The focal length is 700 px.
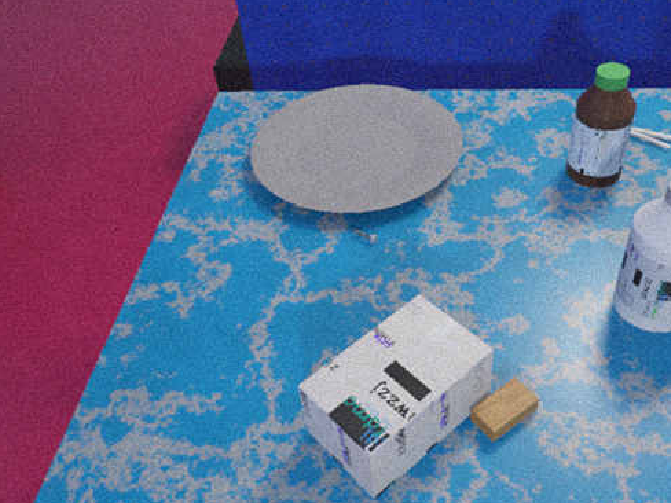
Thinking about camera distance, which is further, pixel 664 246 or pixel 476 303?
pixel 476 303

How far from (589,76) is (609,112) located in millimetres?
414

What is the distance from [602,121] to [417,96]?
0.248m

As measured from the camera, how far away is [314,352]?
2.000ft

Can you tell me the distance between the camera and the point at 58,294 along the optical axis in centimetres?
172.6

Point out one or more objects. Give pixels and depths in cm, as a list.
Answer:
- plate (356,149): 80.5 cm
- bottle (667,257): 53.0 cm
- box (396,393): 49.6 cm

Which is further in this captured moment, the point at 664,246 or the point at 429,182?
the point at 429,182

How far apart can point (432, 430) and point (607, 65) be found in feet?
1.298

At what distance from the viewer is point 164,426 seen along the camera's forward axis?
0.572 metres

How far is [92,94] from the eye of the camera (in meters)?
2.386

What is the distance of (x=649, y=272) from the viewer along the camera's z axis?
54.9cm

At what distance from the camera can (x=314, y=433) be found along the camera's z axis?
54.4cm

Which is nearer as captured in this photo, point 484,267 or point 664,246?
point 664,246

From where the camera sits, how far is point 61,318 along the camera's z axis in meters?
1.670

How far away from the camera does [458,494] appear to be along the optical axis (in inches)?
19.92

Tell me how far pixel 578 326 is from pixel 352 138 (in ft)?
1.153

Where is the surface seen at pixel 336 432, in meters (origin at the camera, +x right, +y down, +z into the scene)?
(0.001, 0.127, 0.495)

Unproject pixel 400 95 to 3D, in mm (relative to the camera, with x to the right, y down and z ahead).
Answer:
(80, -191, 856)
